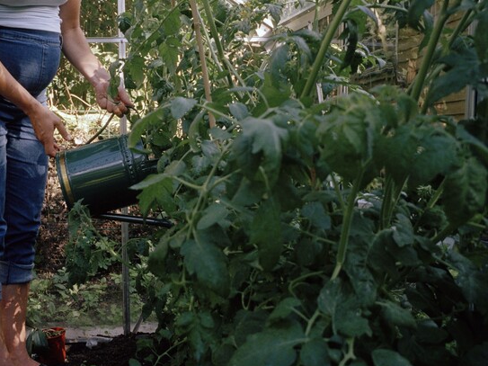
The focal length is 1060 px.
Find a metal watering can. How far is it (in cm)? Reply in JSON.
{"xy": [105, 177], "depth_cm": 301.4}
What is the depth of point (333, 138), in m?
1.696
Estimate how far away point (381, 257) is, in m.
1.841
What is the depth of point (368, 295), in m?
1.803
